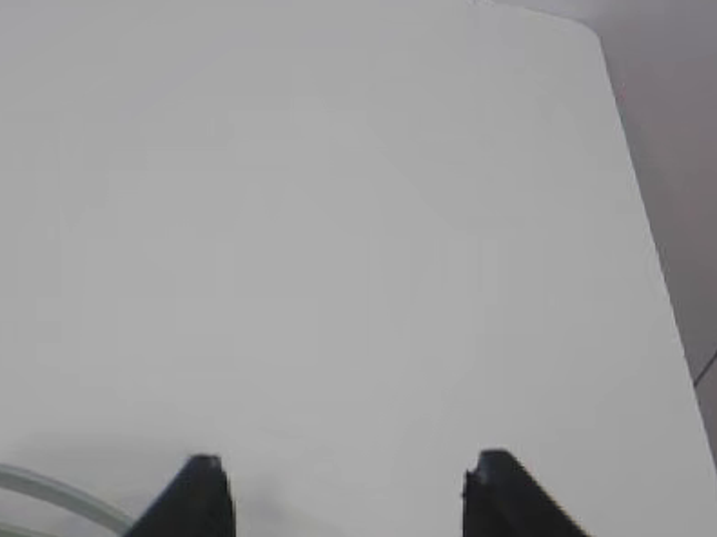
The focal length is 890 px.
Quick one: point (383, 182) or point (68, 356), which is farther out from the camera?
It's point (383, 182).

Taking point (445, 414) as the closer one, how much farther is point (659, 283)?
Looks like 4.2 in.

Can you tell if point (213, 525) is closer to the camera than point (104, 365)?
yes

I'd like to know the distance between point (445, 414) and point (68, 356).
Around 7.0 in.

Quick check: how far is point (216, 441) from point (213, 525)?
That's roughly 11.8 in.

From where this photo was taken, how far away is point (216, 441)?
That's 15.3 in.

